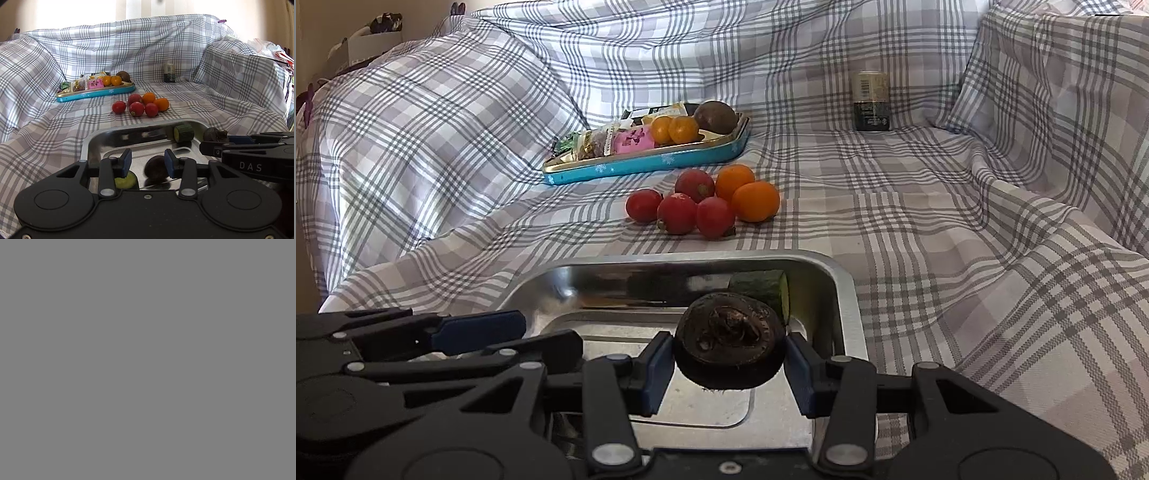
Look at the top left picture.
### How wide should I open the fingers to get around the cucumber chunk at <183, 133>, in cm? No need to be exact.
4 cm

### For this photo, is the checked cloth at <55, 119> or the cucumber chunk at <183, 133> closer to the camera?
the cucumber chunk

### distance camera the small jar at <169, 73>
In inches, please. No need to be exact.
24 in

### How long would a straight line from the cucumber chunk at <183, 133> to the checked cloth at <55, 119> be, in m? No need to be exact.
0.32 m

